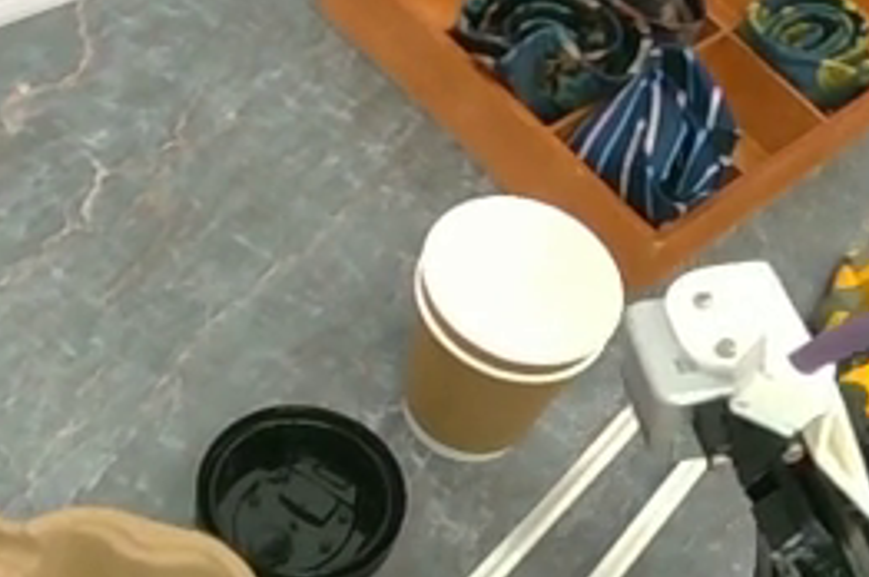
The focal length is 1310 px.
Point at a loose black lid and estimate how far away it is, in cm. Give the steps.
Position in the image: (306, 495)
Edge pixels: (232, 425), (375, 568)
Apparent span = sqrt((375 - 232)**2 + (568 - 425)**2) = 202 px
Physical span ~ 8.9 cm
Depth = focal length * physical span / apparent span = 1310 * 8.9 / 202 = 57.7 cm
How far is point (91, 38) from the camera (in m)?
0.70
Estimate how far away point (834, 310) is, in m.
0.74
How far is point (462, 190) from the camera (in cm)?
71.8
